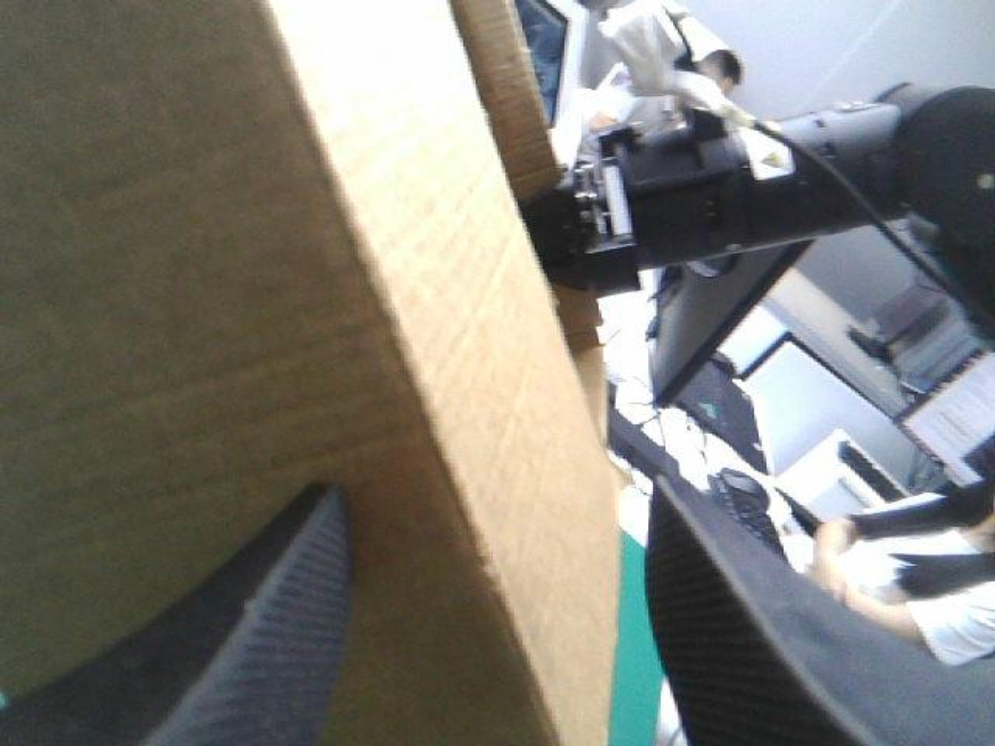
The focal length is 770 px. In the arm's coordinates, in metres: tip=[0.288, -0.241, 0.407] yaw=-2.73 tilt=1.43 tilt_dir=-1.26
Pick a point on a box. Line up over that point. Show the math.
Box: pixel (274, 288)
Where the gripper would land: (467, 574)
Error right in the picture ≈ -0.048 m
Error up in the picture ≈ 0.010 m
Picture right, in the arm's axes = (cos(yaw), sin(yaw)) = (cos(-2.73), sin(-2.73)) = (-0.916, -0.400)
Picture up, in the arm's axes = (-sin(yaw), cos(yaw)) = (0.400, -0.916)
Move = error right × picture right + error up × picture up = -0.048 × (-0.916, -0.400) + 0.010 × (0.400, -0.916) = (0.048, 0.010) m
Goal = tip + move = (0.288, -0.241) + (0.048, 0.010) = (0.336, -0.231) m
Distance to move = √(0.048² + 0.010²) = 0.049 m
Lined up before moving (within 0.02 m)? 0.049 ≥ 0.02, so no
